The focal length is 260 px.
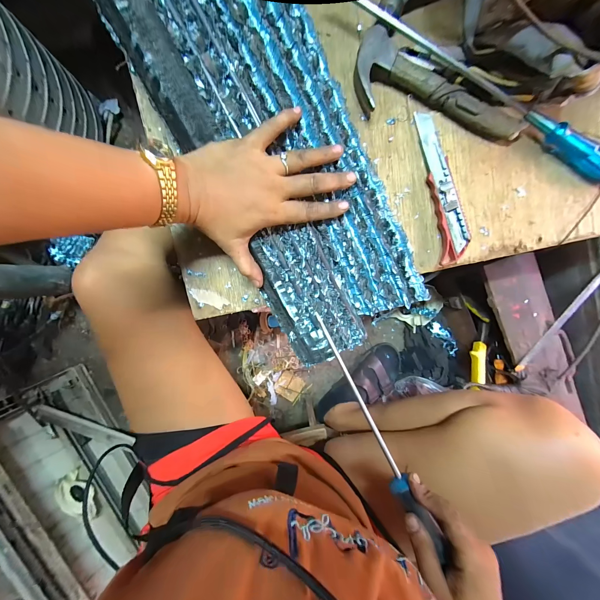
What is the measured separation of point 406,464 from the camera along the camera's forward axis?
352mm

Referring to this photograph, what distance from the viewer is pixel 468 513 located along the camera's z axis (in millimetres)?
303

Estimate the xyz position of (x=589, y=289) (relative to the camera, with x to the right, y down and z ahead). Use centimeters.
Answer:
(53.7, -2.0, 47.8)

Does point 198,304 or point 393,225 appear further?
point 198,304

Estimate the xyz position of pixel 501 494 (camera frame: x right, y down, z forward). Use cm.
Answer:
(22.9, 22.1, 29.3)

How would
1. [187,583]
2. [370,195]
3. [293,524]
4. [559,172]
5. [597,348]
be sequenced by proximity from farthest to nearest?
[597,348], [559,172], [370,195], [293,524], [187,583]

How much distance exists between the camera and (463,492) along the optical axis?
311 millimetres

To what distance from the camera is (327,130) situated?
0.26 m

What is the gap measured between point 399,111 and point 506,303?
0.40 metres

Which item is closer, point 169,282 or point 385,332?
point 169,282

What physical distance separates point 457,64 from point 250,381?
0.67m

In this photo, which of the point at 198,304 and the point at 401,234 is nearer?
the point at 401,234

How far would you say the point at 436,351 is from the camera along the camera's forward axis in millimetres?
621

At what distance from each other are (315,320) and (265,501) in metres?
0.18

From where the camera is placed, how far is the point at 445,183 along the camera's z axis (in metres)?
0.30

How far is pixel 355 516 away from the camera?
0.33m

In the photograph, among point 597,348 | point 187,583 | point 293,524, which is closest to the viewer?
point 187,583

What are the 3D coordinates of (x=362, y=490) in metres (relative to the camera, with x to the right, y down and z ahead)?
(0.090, 0.274, 0.372)

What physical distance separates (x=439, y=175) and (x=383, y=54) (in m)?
0.14

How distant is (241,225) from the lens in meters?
0.25

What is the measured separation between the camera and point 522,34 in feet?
0.83

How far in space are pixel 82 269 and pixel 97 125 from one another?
0.41 m

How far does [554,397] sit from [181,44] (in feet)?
2.58
